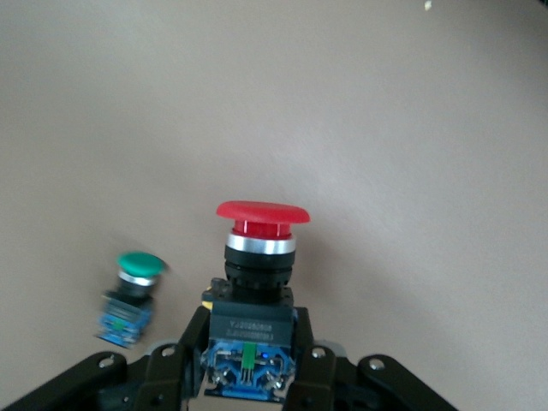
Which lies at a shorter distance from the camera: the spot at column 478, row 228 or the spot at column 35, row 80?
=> The spot at column 478, row 228, I think.
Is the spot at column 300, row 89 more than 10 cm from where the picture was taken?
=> yes
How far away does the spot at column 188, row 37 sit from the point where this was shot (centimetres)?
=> 30.4 cm.
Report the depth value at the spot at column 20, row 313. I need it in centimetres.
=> Somewhere near 33.1 cm.
